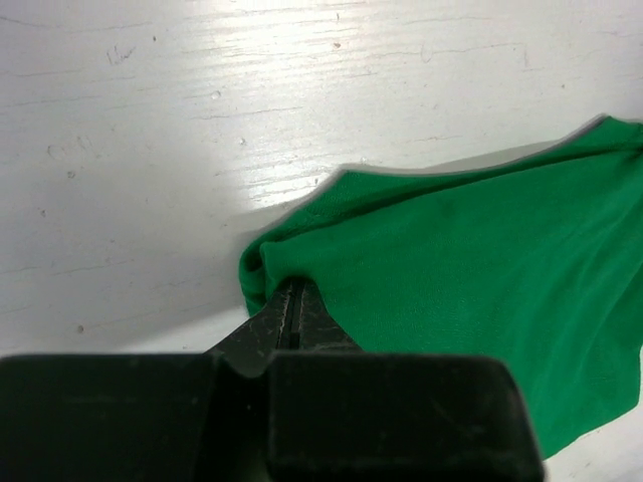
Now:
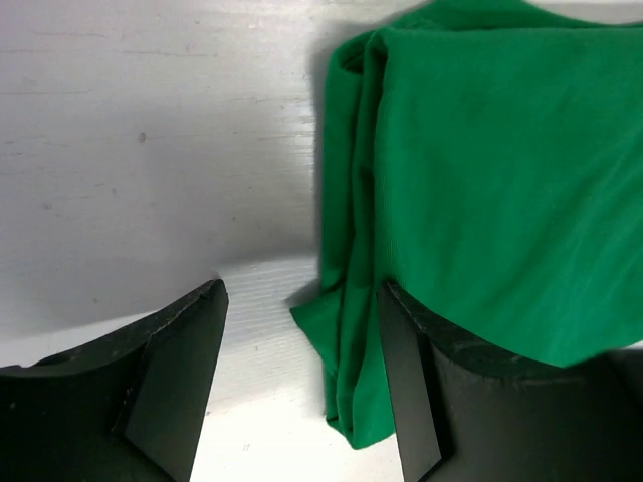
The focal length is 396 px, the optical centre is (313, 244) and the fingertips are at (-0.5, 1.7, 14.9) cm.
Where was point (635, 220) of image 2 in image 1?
[577, 313]
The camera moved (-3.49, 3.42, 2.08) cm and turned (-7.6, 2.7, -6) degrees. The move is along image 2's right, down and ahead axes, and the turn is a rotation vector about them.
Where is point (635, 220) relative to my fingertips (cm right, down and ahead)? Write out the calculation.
In image 1: (577, 313)
Lens distortion: small
Without the rotation = (577, 313) rotated by (7.6, -2.7, 6) degrees = (541, 284)
Shift in x = 541 − 635 = -94 px
Pixels from centre = 541 − 313 = 228 px
Depth = (focal length × move right − pixels from centre × move ahead) / shift = (396 × (-3.49) − 228 × 2.08) / (-94) = (-1382.04 − 474.24) / (-94) = -1856.28 / (-94) = 19.7 cm
Right of the camera ≈ 16.2 cm
Down from the camera ≈ -1.2 cm
Offset = (right, down, depth) − fingertips = (16.2, -1.2, 19.7) − (-0.5, 1.7, 14.9) = (16.7, -2.9, 4.8) cm
Is that point where the fingertips would close? no
